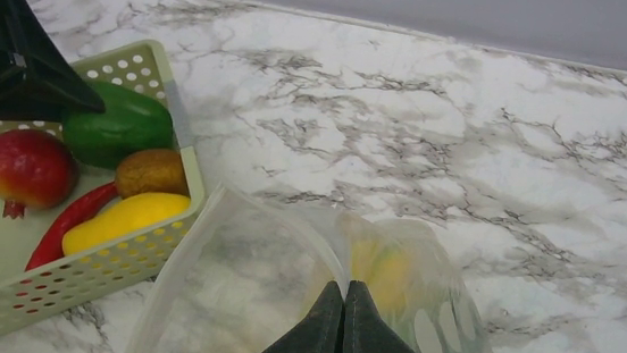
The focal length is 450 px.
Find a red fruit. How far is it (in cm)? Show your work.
Position in the image: (39, 169)
Endpoints: (39, 132), (39, 208)
Size in the image = 208 - 132 = 76 px
Physical size ~ 7.0 cm
Depth = focal length * physical size / size in the image = 450 * 7.0 / 76 = 41.4 cm
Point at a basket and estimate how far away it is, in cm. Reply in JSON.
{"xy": [36, 294], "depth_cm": 34.4}
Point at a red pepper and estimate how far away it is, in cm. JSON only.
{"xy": [89, 203], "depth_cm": 42.2}
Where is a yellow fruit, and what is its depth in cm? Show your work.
Position in the image: (140, 211)
Endpoints: (63, 241), (182, 195)
Size in the image = sqrt((182 - 63)**2 + (241 - 195)**2) = 128 px
Physical size ~ 10.7 cm
Depth = focal length * physical size / size in the image = 450 * 10.7 / 128 = 37.6 cm
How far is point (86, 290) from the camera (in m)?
0.372
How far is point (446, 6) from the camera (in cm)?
49.0
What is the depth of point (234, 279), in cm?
39.5
